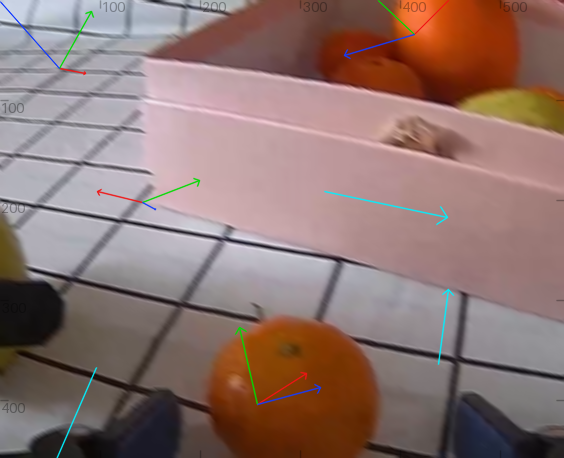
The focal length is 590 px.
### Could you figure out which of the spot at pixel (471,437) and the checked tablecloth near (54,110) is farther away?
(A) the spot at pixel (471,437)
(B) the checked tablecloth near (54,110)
B

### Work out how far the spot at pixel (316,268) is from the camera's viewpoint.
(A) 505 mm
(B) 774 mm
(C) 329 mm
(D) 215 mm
D

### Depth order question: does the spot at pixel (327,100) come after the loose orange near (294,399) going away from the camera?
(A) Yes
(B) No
A

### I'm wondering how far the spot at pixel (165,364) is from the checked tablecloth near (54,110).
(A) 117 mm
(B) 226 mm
B

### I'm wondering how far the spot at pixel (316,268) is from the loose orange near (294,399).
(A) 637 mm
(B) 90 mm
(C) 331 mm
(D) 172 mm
B

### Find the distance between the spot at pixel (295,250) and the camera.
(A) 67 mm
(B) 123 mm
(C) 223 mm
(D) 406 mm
C

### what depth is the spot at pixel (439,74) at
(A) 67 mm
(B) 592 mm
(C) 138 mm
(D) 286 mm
D

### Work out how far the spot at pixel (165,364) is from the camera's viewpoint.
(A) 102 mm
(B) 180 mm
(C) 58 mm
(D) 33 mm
B

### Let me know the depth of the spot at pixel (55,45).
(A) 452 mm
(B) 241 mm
A

